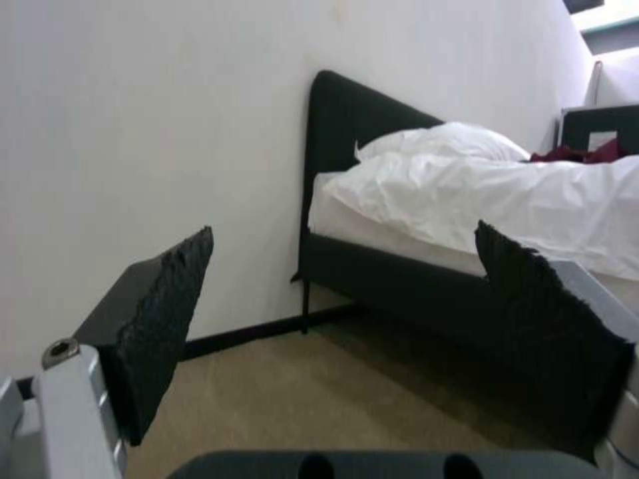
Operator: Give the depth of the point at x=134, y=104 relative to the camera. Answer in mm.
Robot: Estimated at 908 mm.
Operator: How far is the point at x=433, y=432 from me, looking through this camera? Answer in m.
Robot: 0.855 m from the camera.
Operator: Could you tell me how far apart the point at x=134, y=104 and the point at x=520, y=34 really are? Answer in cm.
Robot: Best guess: 293.7 cm.
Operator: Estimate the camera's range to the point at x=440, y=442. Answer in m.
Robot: Maybe 0.828 m.
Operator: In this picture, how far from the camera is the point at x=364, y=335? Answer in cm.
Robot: The camera is 138.0 cm from the point at x=364, y=335.
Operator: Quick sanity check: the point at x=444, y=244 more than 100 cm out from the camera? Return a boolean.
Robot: false
